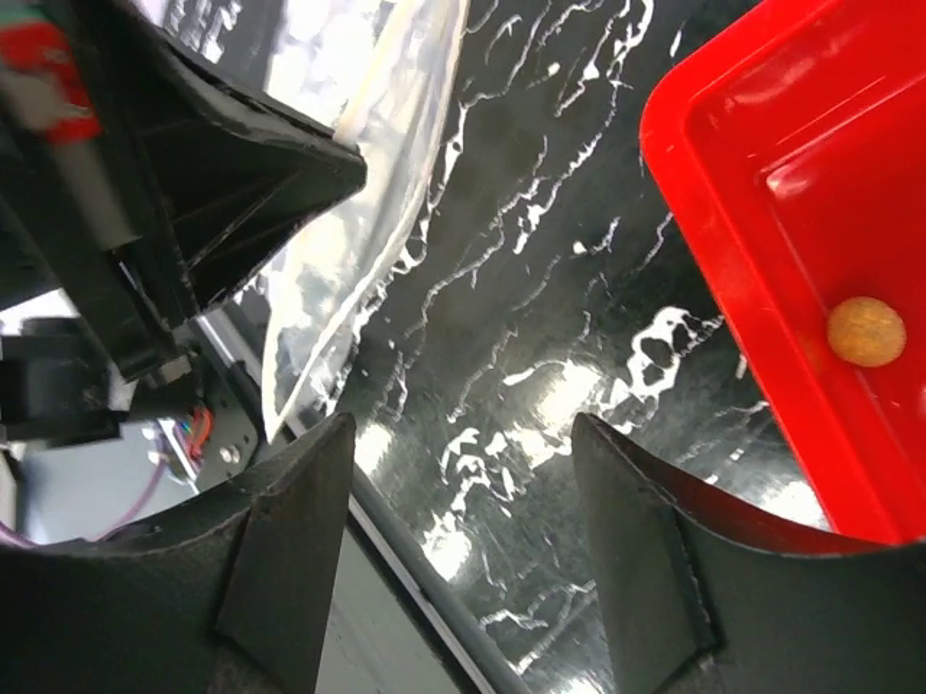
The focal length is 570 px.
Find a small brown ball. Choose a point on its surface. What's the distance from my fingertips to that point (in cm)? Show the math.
Where the fingertips would meet: pixel (462, 427), depth ≈ 14.9 cm
Small brown ball: pixel (865, 333), depth ≈ 18.6 cm
Forward = object depth − fingertip depth = 18.6 − 14.9 = 3.7 cm
Right of the fingertips ≈ 13.3 cm
Down from the fingertips ≈ -2.6 cm
Straight-line distance = √(forward² + right² + down²) = √(3.7² + 13.3² + (-2.6)²) = 14.0 cm
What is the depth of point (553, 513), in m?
0.284
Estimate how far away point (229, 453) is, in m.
0.445
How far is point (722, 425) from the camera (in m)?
0.236
